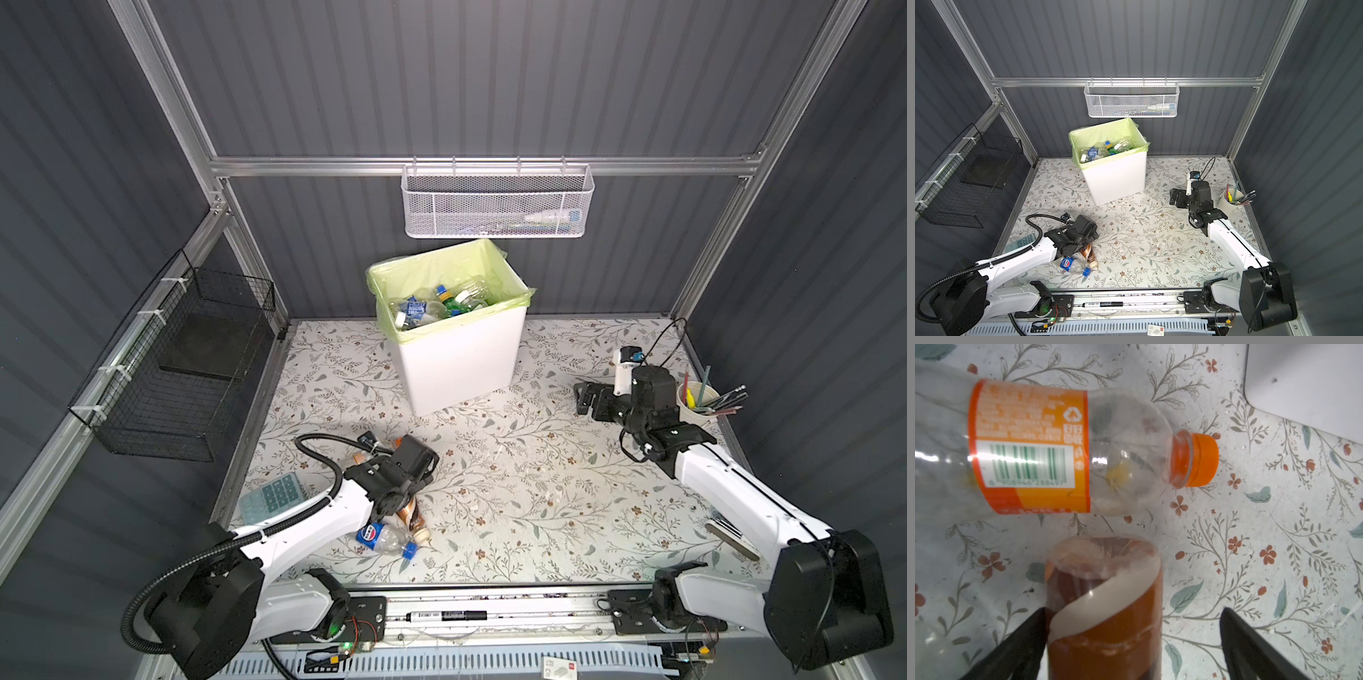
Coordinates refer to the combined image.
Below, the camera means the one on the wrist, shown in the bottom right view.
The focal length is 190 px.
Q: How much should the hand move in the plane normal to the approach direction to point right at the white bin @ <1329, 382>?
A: 13.3cm right and 10.4cm up should do it.
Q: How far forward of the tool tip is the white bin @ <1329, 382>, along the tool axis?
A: The white bin @ <1329, 382>: 8.6cm.
